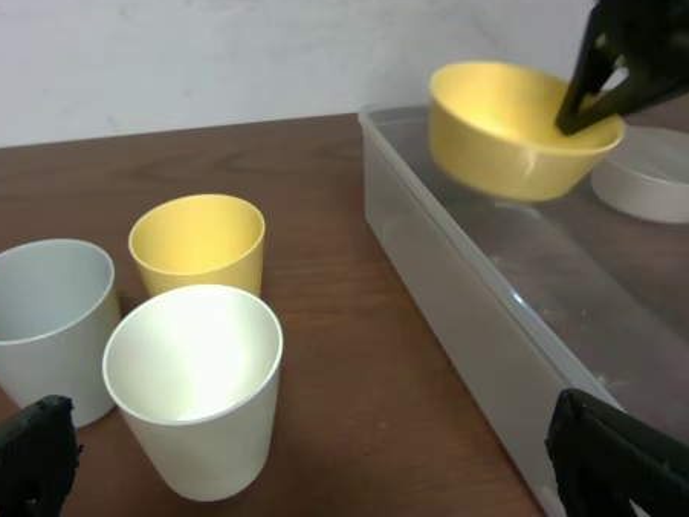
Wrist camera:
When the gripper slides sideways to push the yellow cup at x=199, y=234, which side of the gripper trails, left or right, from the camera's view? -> right
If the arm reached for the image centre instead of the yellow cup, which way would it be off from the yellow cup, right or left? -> right
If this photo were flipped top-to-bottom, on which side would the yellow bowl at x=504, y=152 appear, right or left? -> right
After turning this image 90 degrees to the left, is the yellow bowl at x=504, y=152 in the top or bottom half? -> top
